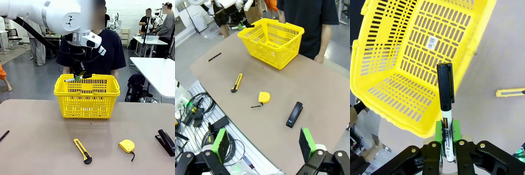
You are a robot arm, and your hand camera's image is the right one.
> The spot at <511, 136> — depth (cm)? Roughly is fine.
43
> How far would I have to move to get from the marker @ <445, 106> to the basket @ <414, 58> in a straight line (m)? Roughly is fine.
0.33
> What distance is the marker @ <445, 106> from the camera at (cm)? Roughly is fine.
13
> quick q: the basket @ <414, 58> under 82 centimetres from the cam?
yes
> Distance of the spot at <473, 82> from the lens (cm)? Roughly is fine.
41
